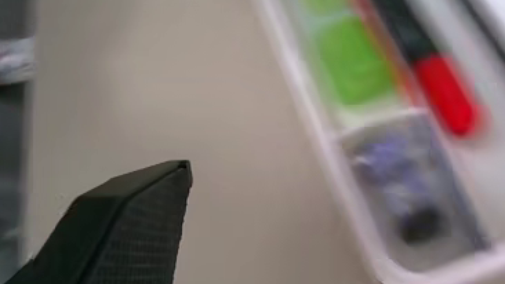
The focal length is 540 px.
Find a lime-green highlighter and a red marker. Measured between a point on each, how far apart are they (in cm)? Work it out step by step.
Lime-green highlighter: at (356, 65), depth ≈ 24.0 cm
Red marker: at (444, 91), depth ≈ 22.1 cm
Offset across the image ≈ 3.7 cm
Depth offset = 24.0 - 22.1 = 1.9 cm
Straight-line distance = √(offset across the image² + depth offset²) = √(3.7² + 1.9²) = 4.2 cm
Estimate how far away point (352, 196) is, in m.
0.212
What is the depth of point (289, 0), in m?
0.274
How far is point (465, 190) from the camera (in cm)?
20.5
